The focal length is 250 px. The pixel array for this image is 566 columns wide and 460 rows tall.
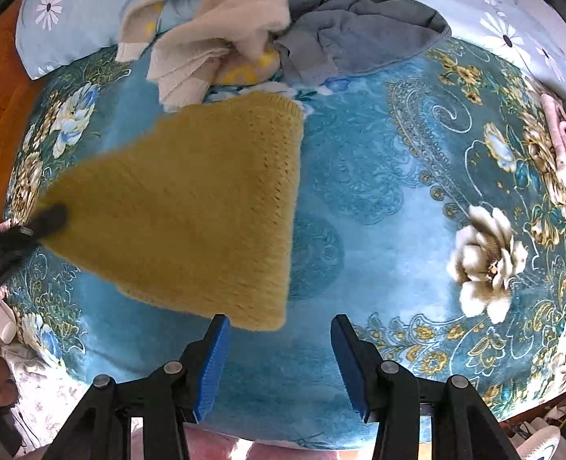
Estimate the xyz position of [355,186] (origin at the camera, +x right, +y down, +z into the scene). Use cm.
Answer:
(8.5, -5.3, 28.3)

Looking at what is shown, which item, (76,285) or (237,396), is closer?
(237,396)

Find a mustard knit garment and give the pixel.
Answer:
(199, 205)

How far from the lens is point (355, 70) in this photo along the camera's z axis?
293 mm

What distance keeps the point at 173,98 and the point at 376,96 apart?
0.296 metres

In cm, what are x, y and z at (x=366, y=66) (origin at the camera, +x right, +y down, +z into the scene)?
(12.0, -24.0, 28.9)

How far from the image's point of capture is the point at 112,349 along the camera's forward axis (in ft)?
0.944

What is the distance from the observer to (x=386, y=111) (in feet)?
0.960

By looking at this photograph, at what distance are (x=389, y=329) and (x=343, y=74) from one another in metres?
0.341

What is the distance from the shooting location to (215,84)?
0.327 metres

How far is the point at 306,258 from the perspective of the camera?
0.276 metres

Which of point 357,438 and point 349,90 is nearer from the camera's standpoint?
point 357,438

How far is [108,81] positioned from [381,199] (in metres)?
0.582

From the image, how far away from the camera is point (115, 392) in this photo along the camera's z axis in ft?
0.182

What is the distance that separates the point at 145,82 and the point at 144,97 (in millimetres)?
42

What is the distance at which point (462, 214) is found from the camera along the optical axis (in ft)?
0.853

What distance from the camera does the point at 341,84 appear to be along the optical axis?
0.307 meters
